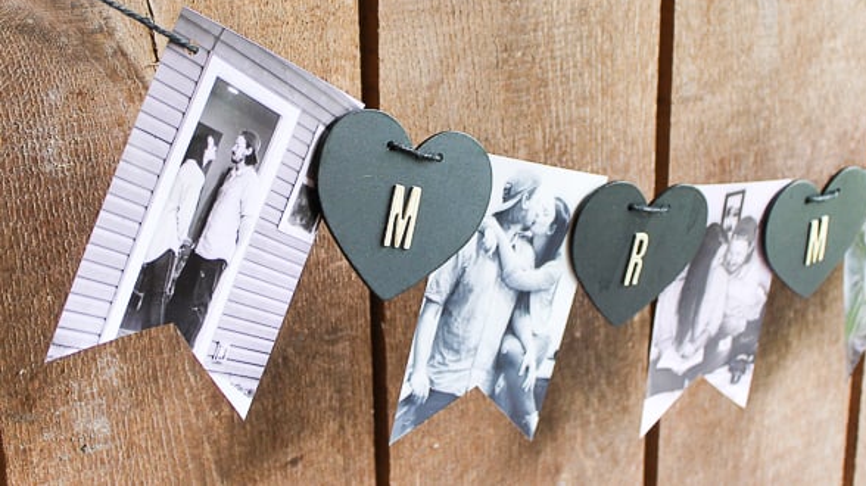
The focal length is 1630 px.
**Tell me the distance between the heart-shaped tag at (399, 198) and the black and white photo at (206, 208). Answer in metres. Format: JSON**
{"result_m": 0.085}

**If I'm looking through this camera, how far away is the black and white photo at (206, 208)? Answer in metres. Format: JSON**
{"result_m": 0.659}

**How far is the heart-shaped tag at (399, 198) from me, looking through this camera? Answer in metres. Format: JSON**
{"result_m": 0.698}

**Need depth of the spot at (89, 12) from the camera. Answer in metres. Format: JSON**
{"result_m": 0.630}

**Find the distance between the spot at (510, 106) and the camera. Answer in metres. Format: JSON**
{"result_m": 0.740}

**i need the depth for the spot at (407, 268)
Answer in metres. Format: JSON**
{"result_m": 0.713}

**For this image, is the spot at (289, 360) less than 0.4 m away from the camera? Format: JSON**
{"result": false}

**What is the direct line distance between the spot at (89, 12) and the spot at (510, 106)? Answer in metres. Format: JSON**
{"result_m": 0.199}

